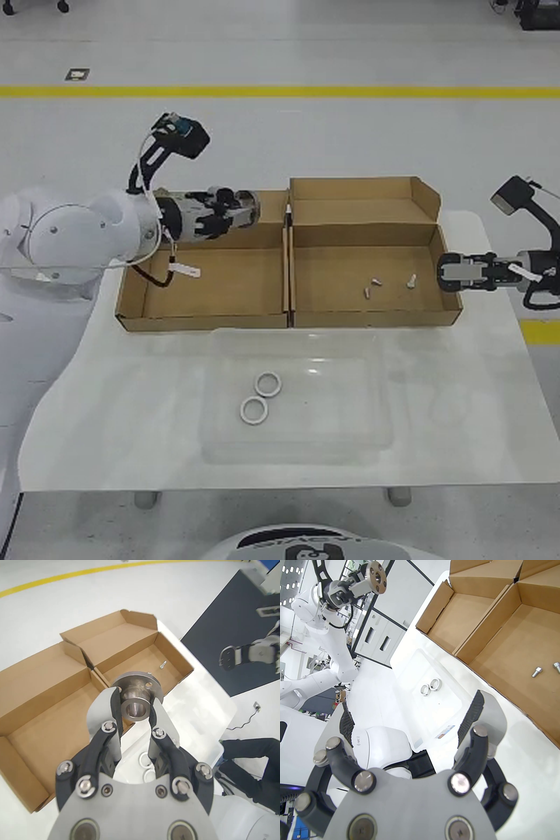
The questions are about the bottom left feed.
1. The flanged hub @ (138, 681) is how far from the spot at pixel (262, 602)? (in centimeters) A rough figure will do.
111
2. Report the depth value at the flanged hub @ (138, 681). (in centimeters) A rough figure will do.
12
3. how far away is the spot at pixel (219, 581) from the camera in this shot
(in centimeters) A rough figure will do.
272
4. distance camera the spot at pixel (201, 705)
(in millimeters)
551
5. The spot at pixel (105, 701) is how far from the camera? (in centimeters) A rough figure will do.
10
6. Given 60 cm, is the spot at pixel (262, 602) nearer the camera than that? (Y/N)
N.
